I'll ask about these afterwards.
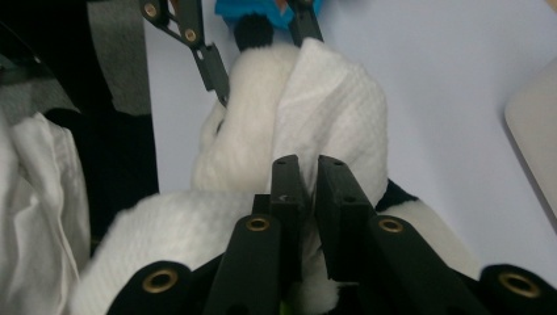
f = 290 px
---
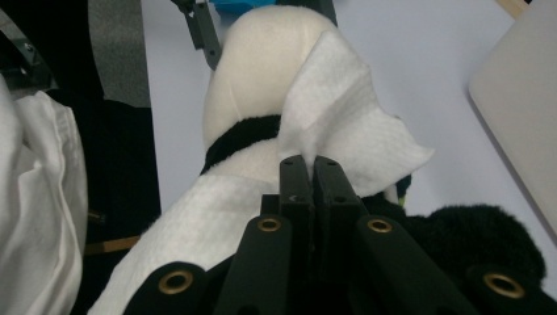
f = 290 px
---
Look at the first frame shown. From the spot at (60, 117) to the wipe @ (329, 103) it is 33.6 cm.
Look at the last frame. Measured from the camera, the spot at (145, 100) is 115.7 cm away.
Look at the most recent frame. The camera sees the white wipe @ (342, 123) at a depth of 13.5 cm.
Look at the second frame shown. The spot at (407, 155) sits 13.1 cm from the camera.
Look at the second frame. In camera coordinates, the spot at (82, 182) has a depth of 29.9 cm.
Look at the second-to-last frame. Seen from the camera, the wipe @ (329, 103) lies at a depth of 11.7 cm.
